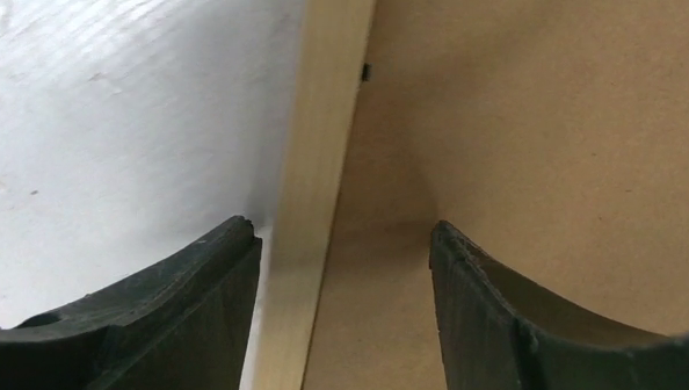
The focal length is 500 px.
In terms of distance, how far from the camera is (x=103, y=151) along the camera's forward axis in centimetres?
13.8

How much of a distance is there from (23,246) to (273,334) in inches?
3.13

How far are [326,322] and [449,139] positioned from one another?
74 millimetres

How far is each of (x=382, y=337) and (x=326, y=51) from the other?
99mm

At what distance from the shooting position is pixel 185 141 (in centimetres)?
13.9

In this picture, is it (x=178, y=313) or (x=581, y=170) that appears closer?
(x=178, y=313)

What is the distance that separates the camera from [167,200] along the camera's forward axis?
14.7cm

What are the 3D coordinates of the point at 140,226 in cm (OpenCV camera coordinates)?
(-6.0, 0.9, 15.1)

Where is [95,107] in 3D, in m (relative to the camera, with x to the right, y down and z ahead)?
(-0.065, -0.023, 0.131)

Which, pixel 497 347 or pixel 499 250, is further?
pixel 499 250

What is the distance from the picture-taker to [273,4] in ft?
0.403

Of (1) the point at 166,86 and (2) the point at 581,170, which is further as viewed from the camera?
(2) the point at 581,170

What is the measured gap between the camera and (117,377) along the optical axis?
0.066m

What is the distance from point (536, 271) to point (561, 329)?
102mm

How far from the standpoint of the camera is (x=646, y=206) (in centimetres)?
16.3

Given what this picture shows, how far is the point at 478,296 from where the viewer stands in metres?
0.088

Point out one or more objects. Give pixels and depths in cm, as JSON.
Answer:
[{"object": "backing", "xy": [611, 94], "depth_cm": 14.2}, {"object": "moulding", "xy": [326, 117], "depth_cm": 13.6}]

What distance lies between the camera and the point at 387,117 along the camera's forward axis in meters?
0.138
